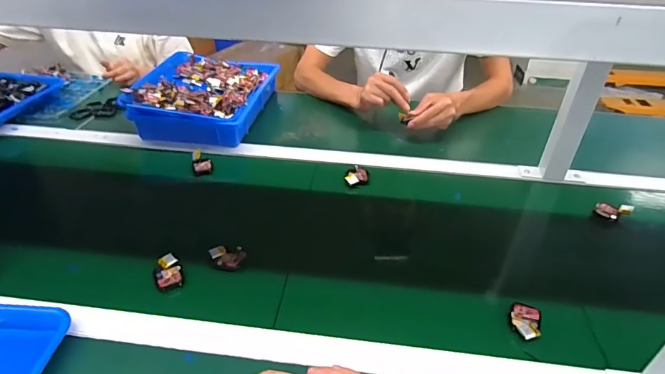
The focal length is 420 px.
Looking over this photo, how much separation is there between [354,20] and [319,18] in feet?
0.083

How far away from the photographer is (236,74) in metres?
1.018

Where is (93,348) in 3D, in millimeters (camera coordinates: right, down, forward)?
(-274, 185, 480)

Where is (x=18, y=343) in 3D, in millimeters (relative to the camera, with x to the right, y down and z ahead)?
(-372, 186, 496)

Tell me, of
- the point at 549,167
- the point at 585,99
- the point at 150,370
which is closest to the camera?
the point at 150,370

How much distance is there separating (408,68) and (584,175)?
50.7cm

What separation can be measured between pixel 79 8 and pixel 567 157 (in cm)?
76.2

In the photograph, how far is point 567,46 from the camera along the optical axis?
292mm

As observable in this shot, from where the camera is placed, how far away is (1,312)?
1.688 feet

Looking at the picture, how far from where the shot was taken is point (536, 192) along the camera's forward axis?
2.742 ft

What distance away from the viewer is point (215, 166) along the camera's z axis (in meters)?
0.796

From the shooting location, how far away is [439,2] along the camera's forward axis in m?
0.285

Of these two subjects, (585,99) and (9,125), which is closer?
(585,99)

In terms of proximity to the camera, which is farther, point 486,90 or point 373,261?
point 373,261

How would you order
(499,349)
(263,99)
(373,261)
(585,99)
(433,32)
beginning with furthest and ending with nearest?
(373,261) → (263,99) → (585,99) → (499,349) → (433,32)

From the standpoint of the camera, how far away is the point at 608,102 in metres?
2.280

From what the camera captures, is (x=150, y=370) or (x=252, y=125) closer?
(x=150, y=370)

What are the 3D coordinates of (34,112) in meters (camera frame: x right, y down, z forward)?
(-0.670, -0.167, 0.941)

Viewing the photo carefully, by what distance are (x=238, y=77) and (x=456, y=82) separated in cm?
59.5

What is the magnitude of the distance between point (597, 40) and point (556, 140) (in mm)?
513

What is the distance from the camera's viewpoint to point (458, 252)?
1.146m

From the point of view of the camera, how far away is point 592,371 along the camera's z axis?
488 millimetres

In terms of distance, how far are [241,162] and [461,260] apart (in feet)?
2.136
